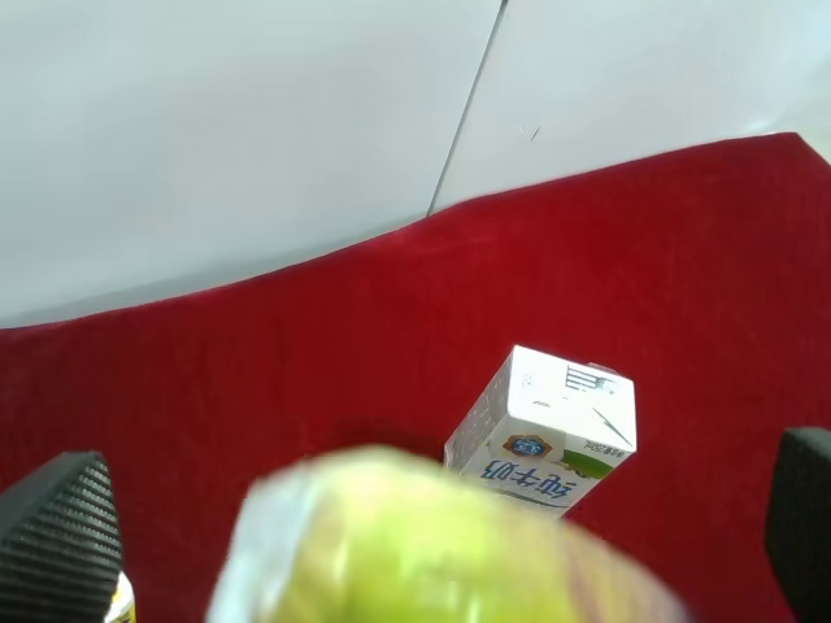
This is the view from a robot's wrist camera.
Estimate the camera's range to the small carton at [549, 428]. Maybe 36.2cm.
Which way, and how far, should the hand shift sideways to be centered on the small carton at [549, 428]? It comes to 5.8cm right.
